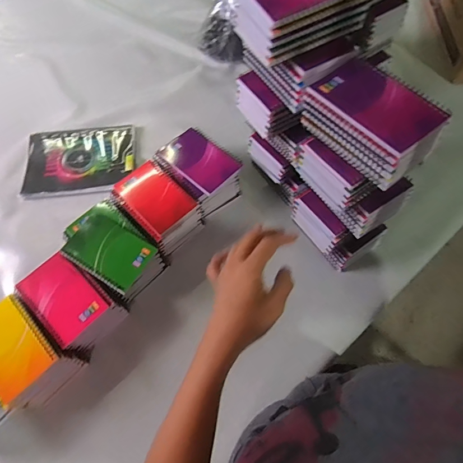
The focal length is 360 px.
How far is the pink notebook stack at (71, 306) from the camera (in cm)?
56.5
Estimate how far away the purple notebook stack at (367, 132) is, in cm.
41.6
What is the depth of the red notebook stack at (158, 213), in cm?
63.2
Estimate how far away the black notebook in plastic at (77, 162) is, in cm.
73.9
